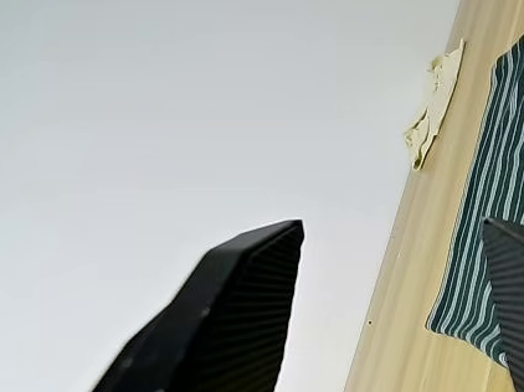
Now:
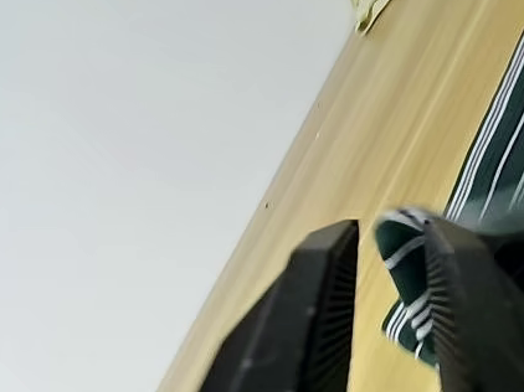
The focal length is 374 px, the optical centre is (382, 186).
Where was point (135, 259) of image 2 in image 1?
hidden
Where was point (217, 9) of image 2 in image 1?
[303, 178]
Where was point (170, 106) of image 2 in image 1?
hidden
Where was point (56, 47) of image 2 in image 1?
[204, 231]
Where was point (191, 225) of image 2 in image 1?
[304, 347]
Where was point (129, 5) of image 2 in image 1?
[247, 191]
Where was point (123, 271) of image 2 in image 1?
out of view
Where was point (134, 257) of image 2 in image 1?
hidden
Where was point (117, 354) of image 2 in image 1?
out of view
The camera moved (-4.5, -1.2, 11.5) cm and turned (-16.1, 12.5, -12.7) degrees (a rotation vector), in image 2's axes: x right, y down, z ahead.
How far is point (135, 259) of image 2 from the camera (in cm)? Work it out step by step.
In image 1: hidden, so can't triangulate
Estimated depth ≈ 52.8 cm
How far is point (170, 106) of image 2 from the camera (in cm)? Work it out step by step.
In image 1: hidden, so can't triangulate
Estimated depth ≈ 51.3 cm
